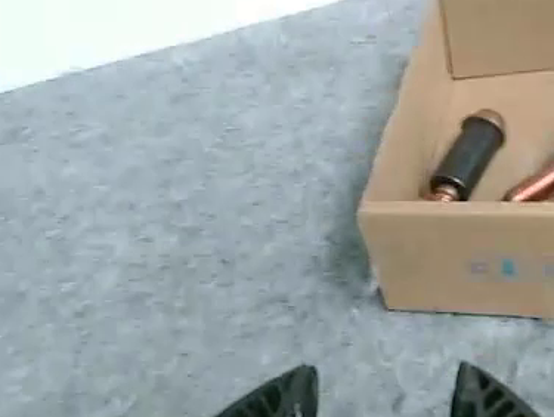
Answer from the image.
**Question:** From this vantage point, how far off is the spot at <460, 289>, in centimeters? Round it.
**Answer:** 21 centimeters.

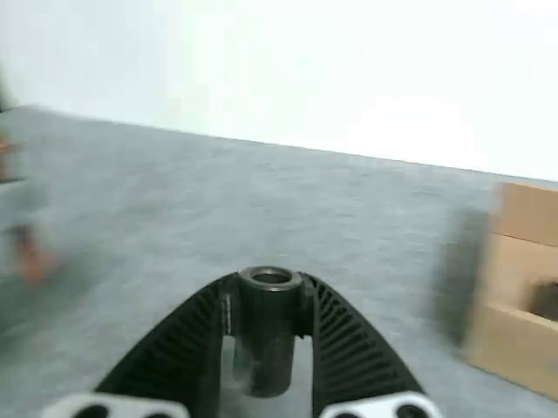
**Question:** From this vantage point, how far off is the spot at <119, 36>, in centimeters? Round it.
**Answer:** 51 centimeters.

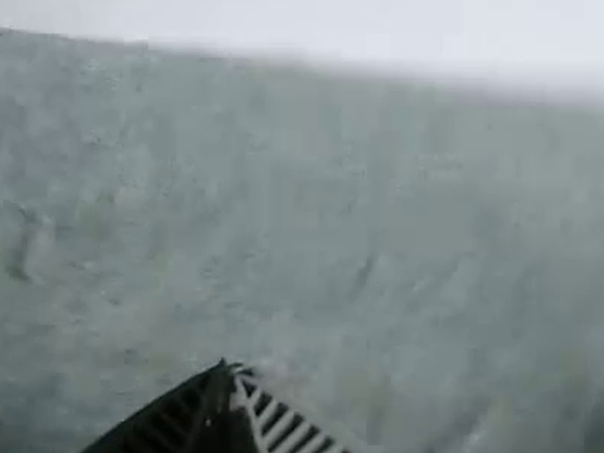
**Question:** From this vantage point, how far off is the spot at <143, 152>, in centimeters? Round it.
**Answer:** 35 centimeters.

